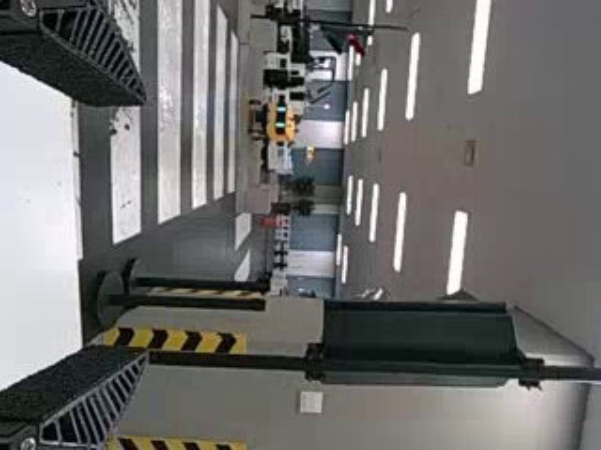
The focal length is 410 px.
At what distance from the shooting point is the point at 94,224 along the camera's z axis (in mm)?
2104

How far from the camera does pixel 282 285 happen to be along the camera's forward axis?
12207mm

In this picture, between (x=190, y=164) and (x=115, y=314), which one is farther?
(x=190, y=164)

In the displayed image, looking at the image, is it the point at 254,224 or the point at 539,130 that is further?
the point at 254,224

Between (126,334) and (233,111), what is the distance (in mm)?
4229

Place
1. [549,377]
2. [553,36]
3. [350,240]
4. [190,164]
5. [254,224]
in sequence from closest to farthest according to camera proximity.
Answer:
[549,377] → [553,36] → [190,164] → [254,224] → [350,240]

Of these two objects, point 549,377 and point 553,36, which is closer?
point 549,377

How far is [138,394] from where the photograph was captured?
2.26 meters

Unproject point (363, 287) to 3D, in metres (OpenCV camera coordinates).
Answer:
(1.424, 1.431, 9.275)

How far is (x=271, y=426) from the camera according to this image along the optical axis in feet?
7.50

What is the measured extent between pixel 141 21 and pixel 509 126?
2814mm

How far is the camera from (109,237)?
227.1cm

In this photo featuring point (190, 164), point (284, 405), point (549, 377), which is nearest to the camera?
point (549, 377)

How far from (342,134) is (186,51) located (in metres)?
10.14

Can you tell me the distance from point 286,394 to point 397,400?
619mm

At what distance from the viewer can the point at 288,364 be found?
1.44m

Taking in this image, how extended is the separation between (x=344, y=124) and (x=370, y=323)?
1224.0 cm

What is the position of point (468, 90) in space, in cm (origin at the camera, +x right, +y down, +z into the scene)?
(168.0, -134.4, 406.1)

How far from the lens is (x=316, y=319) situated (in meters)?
2.60

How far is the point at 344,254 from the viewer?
41.509ft

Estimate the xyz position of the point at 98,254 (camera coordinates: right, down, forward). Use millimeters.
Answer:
(-1078, 156, 2167)

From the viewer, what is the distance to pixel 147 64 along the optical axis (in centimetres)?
266.6

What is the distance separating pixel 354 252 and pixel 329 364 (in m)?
9.67
